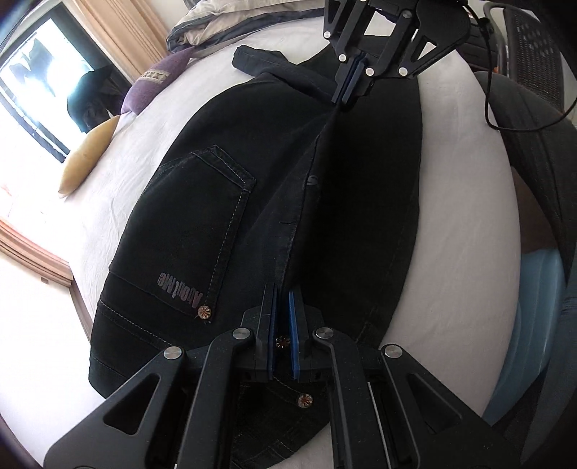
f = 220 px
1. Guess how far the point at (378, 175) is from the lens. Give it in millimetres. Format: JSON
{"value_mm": 168}
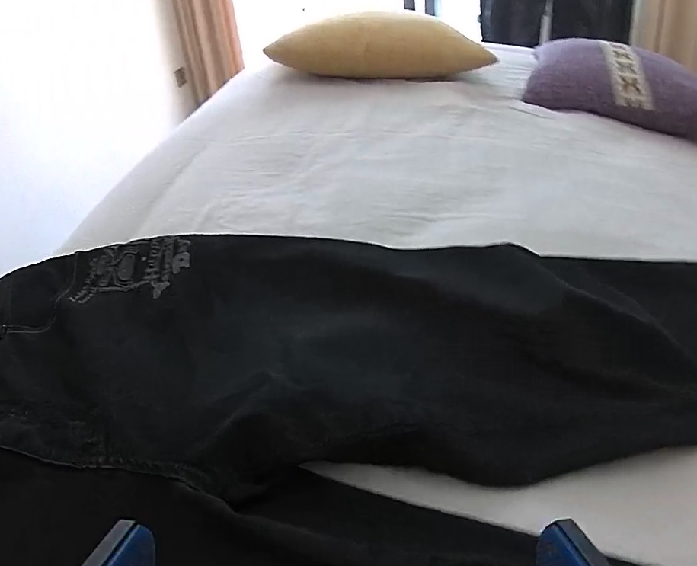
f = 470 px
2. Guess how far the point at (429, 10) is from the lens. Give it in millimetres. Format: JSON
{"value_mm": 2316}
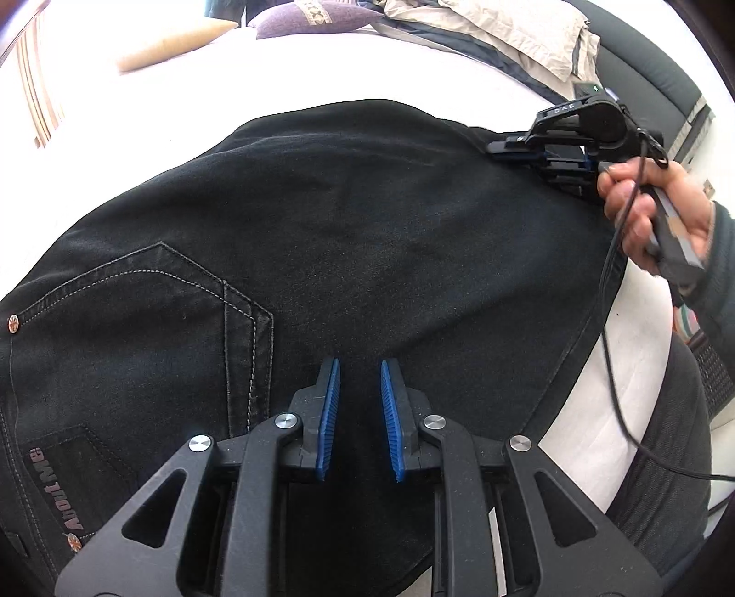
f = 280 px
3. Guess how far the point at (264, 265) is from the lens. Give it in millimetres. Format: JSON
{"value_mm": 142}
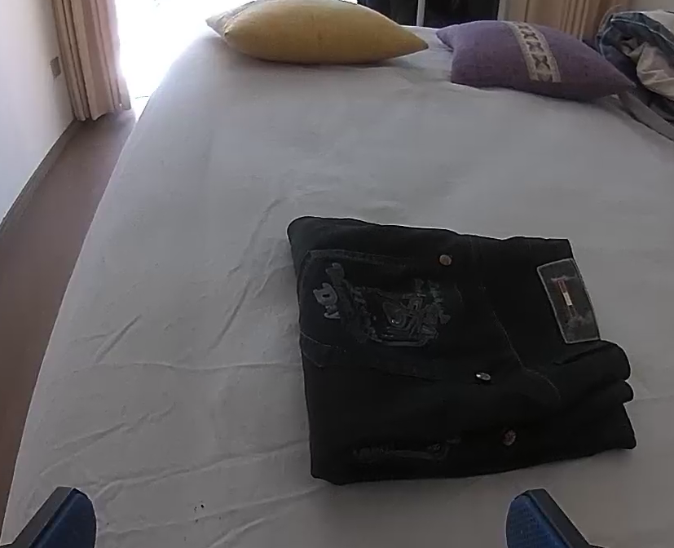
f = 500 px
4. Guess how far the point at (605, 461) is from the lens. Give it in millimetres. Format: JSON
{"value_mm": 326}
